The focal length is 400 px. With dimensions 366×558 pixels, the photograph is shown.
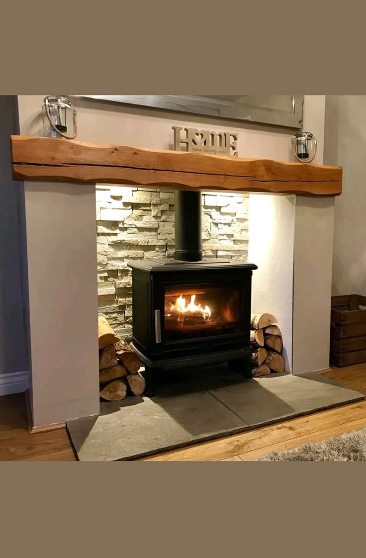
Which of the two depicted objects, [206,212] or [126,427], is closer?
[126,427]

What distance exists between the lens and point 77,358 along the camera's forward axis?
7.44 ft

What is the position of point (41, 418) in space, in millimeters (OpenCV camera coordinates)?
(-775, 762, 2209)

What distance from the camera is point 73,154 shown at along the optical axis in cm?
212

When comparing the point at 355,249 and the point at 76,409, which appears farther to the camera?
the point at 355,249

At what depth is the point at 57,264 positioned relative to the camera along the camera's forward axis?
7.16ft

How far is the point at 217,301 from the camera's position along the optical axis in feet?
9.25

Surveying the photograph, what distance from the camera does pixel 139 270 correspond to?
264 centimetres

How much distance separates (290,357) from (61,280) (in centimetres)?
174

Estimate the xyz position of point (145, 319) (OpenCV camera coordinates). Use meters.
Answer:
(-0.24, 0.26, 2.64)

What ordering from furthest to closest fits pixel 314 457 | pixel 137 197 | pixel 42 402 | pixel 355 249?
pixel 355 249 > pixel 137 197 > pixel 42 402 > pixel 314 457

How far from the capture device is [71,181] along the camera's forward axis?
7.07 feet

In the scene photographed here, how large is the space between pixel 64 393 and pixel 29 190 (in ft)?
3.66

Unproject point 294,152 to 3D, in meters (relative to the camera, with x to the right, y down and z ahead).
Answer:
(0.80, -0.91, 2.91)

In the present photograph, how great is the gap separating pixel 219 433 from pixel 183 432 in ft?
0.61

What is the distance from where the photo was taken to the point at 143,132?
8.17 ft

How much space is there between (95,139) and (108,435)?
1.65 metres

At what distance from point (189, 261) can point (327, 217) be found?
1103 millimetres

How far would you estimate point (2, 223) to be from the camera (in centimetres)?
266

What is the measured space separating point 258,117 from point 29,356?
216cm

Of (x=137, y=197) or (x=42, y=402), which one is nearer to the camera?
(x=42, y=402)

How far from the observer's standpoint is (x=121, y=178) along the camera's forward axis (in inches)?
88.3

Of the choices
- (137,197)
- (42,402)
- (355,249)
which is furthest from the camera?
(355,249)
